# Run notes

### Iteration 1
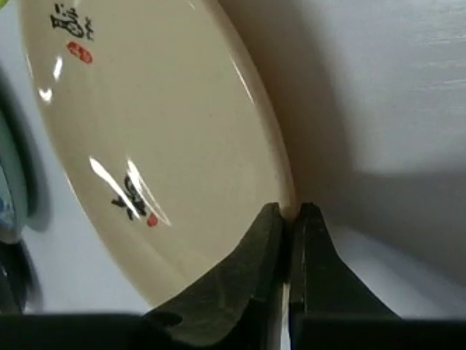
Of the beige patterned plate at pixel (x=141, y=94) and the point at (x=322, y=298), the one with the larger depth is the beige patterned plate at pixel (x=141, y=94).
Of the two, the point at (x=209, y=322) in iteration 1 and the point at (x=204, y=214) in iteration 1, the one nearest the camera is the point at (x=209, y=322) in iteration 1.
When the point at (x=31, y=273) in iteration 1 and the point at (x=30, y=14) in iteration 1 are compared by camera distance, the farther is the point at (x=31, y=273) in iteration 1.

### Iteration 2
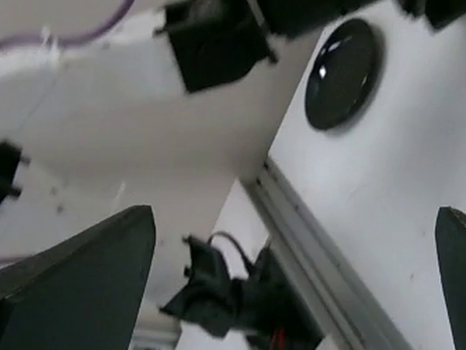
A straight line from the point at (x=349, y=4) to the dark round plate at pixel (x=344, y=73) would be 25.5 centimeters long.
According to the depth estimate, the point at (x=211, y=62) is 44.0 centimeters from the camera.
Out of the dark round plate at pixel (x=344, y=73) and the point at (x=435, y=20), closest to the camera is the point at (x=435, y=20).
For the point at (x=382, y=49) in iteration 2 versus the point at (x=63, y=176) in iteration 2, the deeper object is the point at (x=63, y=176) in iteration 2.
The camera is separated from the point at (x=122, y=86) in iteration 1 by 20.5 centimeters.
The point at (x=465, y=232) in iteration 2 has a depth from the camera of 11.5 centimeters.
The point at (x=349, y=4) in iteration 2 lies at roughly 42.5 centimeters from the camera.
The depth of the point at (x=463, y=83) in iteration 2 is 47.6 centimeters.
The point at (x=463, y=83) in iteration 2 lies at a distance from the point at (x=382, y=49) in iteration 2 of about 16.3 centimeters.
